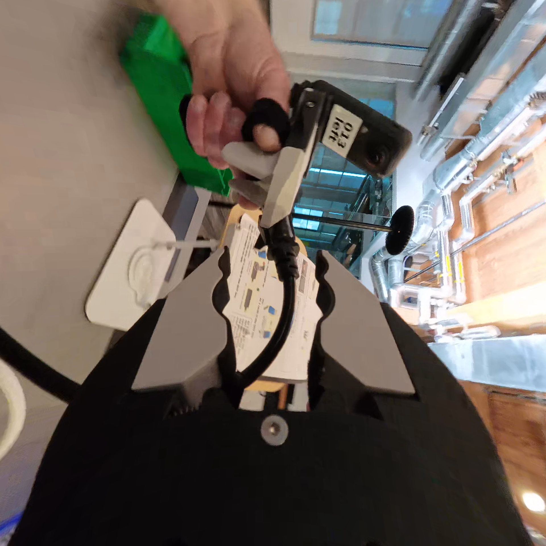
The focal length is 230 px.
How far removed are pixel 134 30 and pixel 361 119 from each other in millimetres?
343

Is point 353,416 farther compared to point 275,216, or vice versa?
point 275,216

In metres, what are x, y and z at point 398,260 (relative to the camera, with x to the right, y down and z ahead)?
(1.974, -0.190, 3.609)

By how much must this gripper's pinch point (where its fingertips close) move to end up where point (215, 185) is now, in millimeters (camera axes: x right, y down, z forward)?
(-135, -188, 378)

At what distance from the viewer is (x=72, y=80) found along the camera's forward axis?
0.264m

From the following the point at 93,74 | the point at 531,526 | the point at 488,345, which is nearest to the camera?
the point at 93,74

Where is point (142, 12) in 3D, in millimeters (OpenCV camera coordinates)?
(-197, -394, 346)

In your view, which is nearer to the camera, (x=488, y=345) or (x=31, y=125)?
(x=31, y=125)

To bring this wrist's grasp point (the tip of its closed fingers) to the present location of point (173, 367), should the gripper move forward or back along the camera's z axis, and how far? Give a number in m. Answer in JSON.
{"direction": "back", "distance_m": 0.086}

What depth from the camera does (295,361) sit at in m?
0.508

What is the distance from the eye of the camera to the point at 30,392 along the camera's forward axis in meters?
0.276

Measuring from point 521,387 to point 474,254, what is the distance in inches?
87.45

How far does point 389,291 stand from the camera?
3.120 m

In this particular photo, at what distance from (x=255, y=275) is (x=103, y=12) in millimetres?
411

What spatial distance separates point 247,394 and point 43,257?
3.564 meters

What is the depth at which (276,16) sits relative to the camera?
150.74 inches

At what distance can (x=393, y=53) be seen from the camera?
13.243ft

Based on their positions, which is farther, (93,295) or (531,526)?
(531,526)

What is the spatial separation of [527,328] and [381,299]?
5.942ft

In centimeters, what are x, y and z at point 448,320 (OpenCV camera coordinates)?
(160.7, 43.8, 209.3)

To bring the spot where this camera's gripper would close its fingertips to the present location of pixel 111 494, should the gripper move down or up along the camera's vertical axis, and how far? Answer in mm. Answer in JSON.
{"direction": "down", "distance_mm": 54}

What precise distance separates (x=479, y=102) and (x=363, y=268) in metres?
2.659

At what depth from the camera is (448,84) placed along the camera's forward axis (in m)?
3.969

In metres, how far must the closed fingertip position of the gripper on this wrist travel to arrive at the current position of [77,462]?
0.125

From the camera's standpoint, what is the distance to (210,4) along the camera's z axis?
0.180m

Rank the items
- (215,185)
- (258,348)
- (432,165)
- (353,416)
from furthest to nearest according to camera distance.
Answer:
(432,165) → (215,185) → (258,348) → (353,416)

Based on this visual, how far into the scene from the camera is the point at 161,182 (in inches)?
18.21
